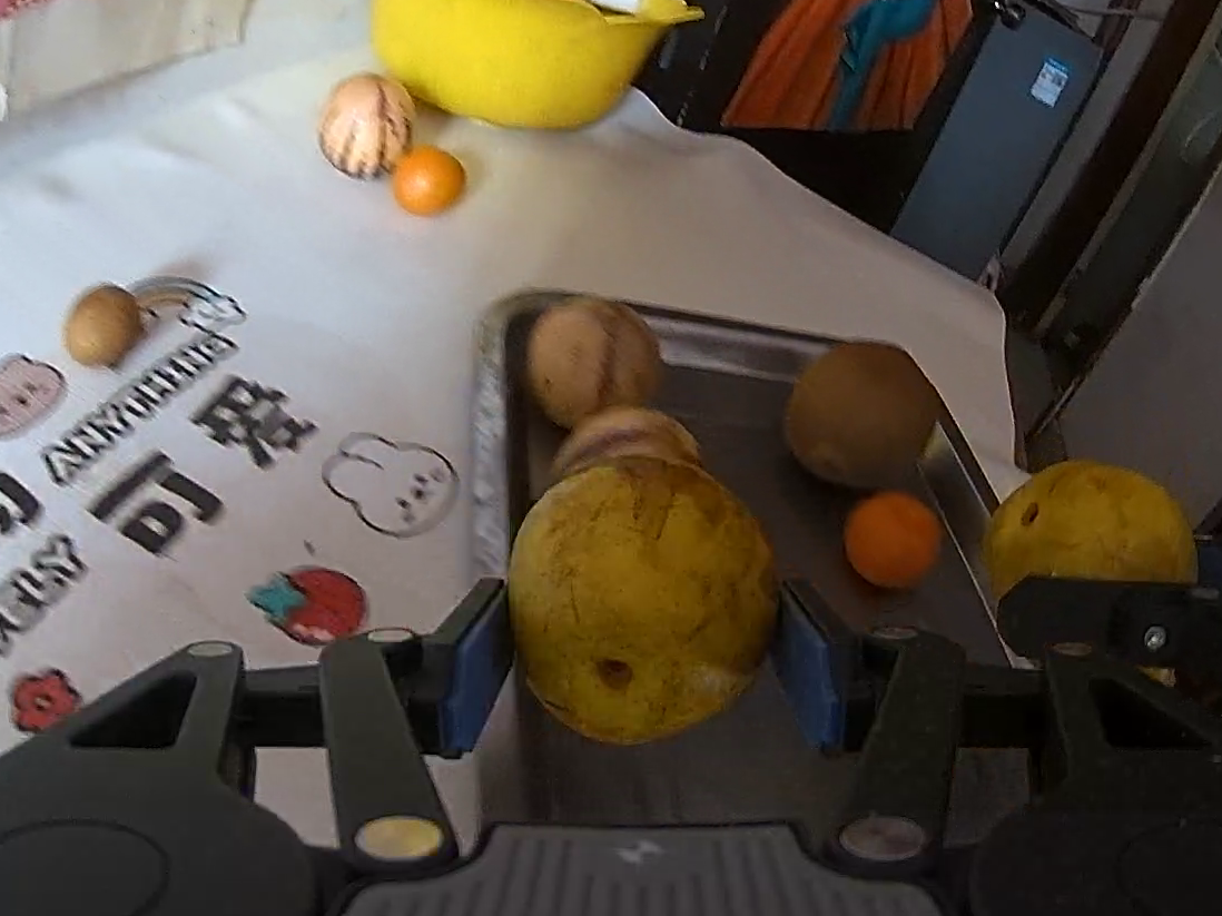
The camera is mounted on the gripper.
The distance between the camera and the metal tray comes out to 205 millimetres.
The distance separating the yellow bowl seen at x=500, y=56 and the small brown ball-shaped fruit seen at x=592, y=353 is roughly 228 millimetres.
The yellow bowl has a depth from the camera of 412 millimetres.
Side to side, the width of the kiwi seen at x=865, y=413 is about 53 millimetres.
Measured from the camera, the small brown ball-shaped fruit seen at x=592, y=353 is 272 millimetres away.
